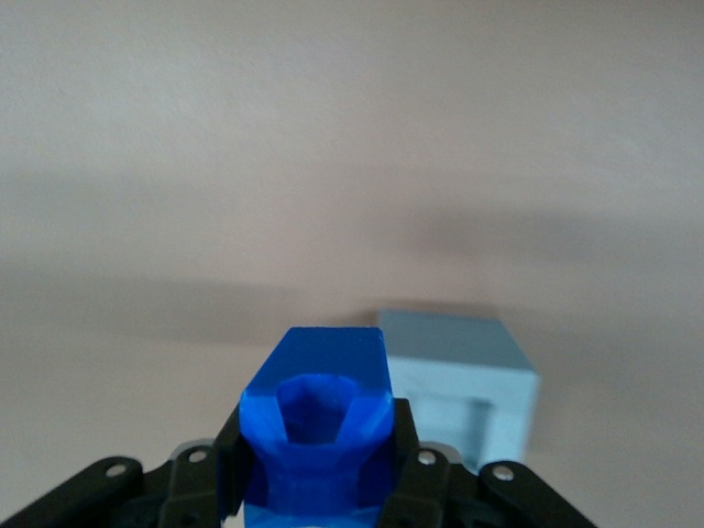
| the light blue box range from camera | 23.5 centimeters |
